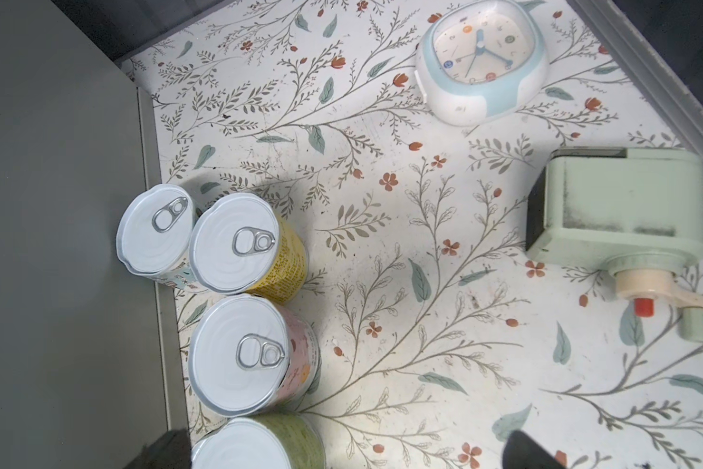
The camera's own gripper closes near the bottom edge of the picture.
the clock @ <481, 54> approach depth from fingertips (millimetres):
254
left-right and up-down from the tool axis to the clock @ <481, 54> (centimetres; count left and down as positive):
[-11.9, -11.6]
